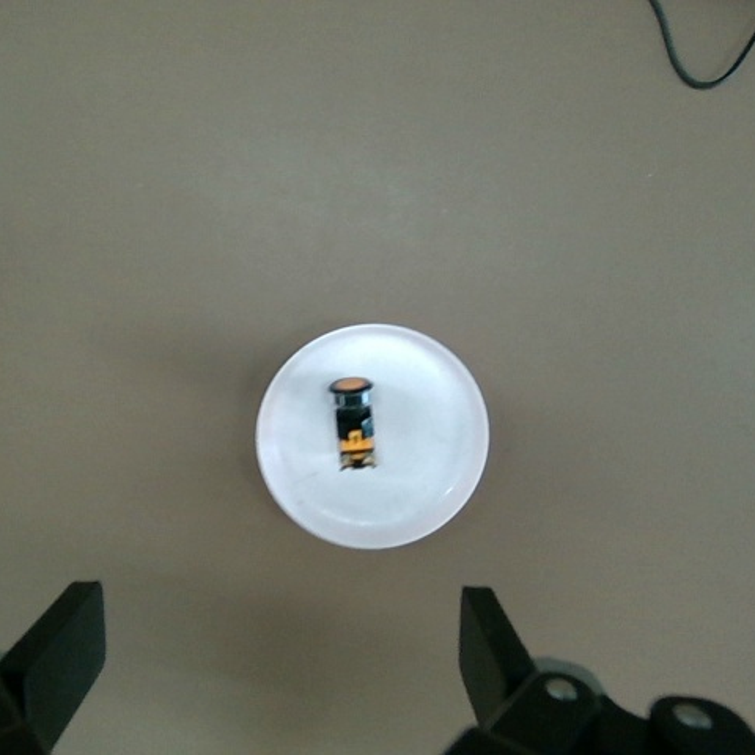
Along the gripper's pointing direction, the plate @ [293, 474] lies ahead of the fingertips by 33.6 cm.
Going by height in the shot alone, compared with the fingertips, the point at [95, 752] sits lower.
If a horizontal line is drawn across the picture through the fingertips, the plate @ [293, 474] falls above it.
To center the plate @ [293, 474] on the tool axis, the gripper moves 1.5 cm left and 5.7 cm down.
